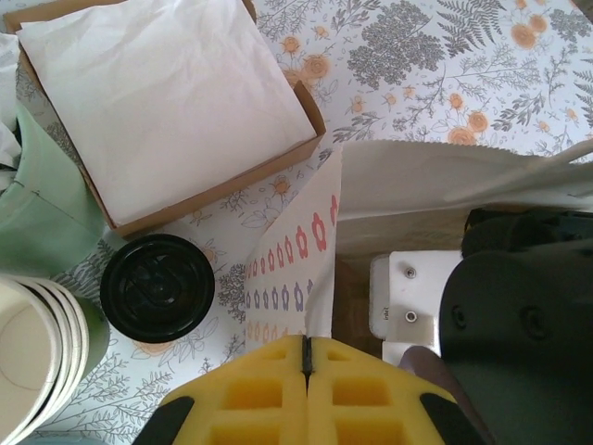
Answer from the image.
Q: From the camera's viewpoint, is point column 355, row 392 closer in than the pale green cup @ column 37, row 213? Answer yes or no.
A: yes
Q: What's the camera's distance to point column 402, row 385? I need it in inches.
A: 3 in
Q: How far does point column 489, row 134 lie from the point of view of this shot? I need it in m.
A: 0.46 m
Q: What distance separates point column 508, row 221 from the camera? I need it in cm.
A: 12 cm
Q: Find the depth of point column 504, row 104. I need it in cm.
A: 48 cm
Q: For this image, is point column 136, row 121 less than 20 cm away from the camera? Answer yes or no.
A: no
